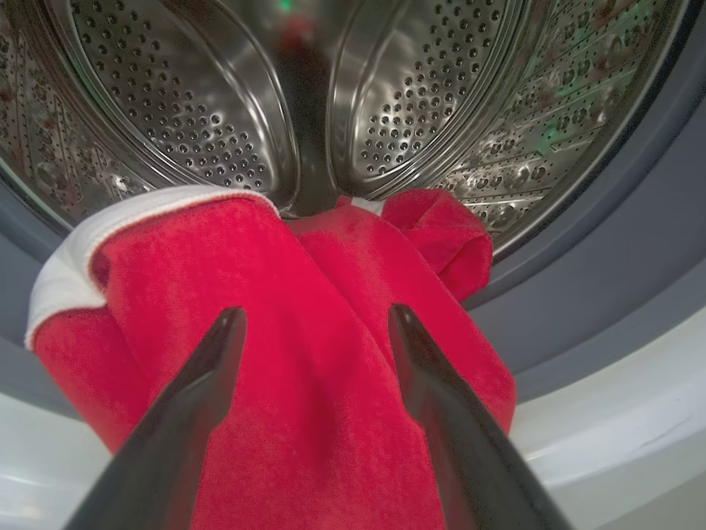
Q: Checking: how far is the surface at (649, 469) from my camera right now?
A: ~180 mm
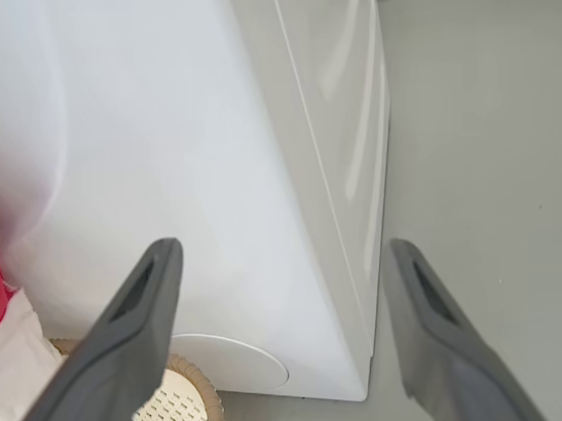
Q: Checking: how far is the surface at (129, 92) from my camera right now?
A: ~206 mm
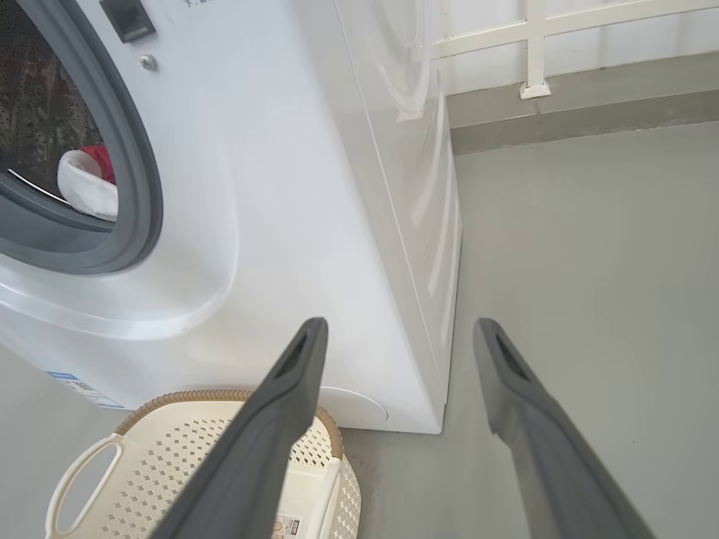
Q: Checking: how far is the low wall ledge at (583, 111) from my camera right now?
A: ~780 mm
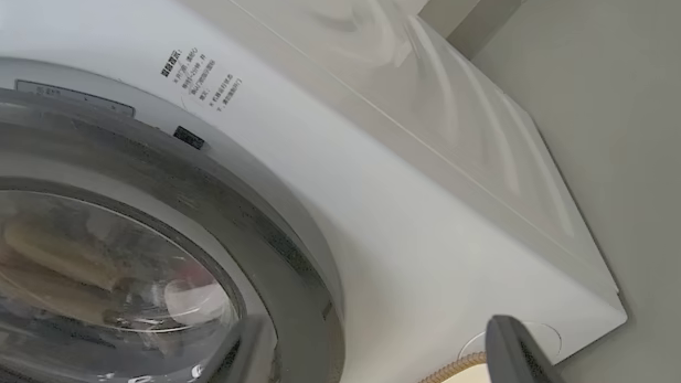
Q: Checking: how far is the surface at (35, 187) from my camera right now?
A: ~383 mm
